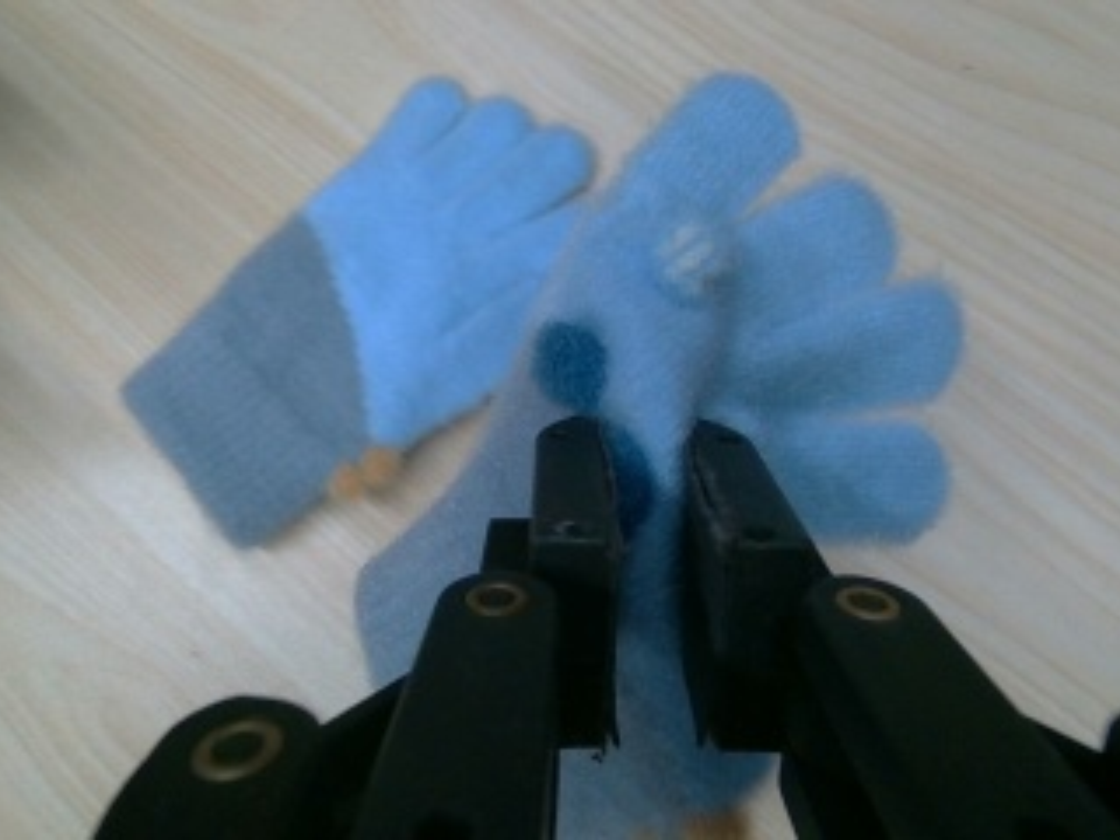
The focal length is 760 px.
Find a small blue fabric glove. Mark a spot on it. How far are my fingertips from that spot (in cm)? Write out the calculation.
Where the fingertips would meet: pixel (619, 464), depth ≈ 11.2 cm
Small blue fabric glove: pixel (351, 341), depth ≈ 19.2 cm
Ahead = object depth - fingertip depth = 19.2 - 11.2 = 8.0 cm
Right of the fingertips ≈ -6.1 cm
Down from the fingertips ≈ -2.6 cm
Straight-line distance = √(ahead² + right² + down²) = √(8.0² + (-6.1)² + (-2.6)²) = 10.4 cm
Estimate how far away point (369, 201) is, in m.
0.201
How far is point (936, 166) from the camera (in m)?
0.205
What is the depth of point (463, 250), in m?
0.199
